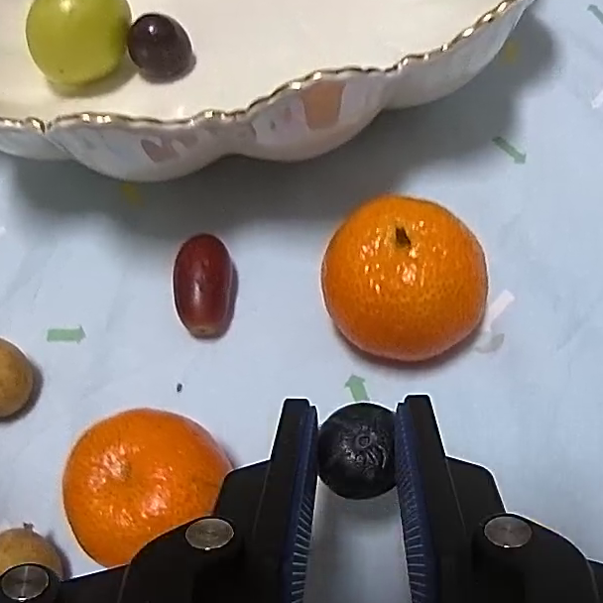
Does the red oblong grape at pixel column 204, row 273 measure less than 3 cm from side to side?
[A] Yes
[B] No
A
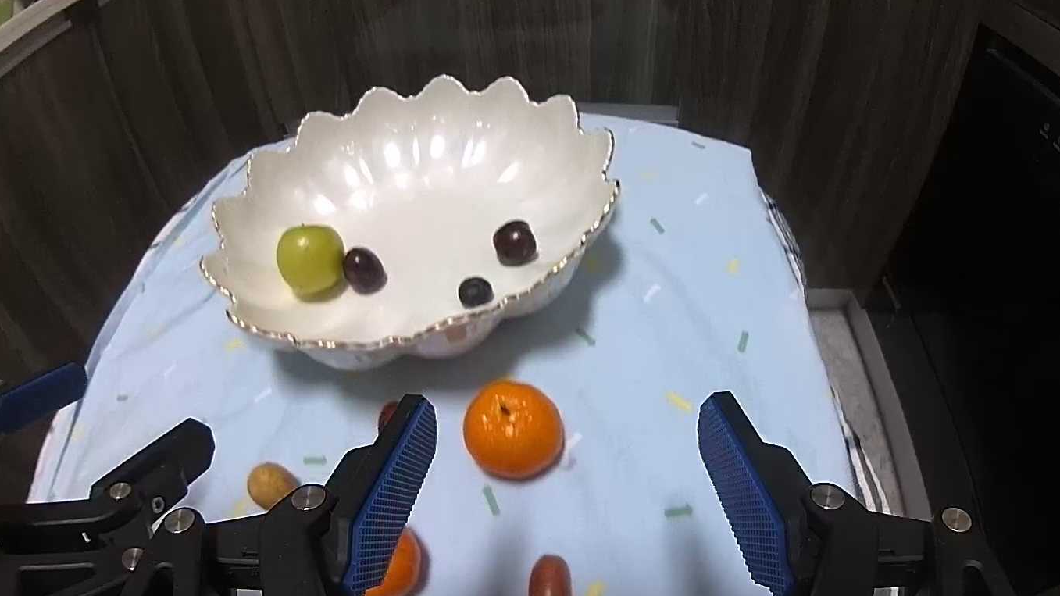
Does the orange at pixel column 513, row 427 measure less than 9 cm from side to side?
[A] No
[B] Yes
B
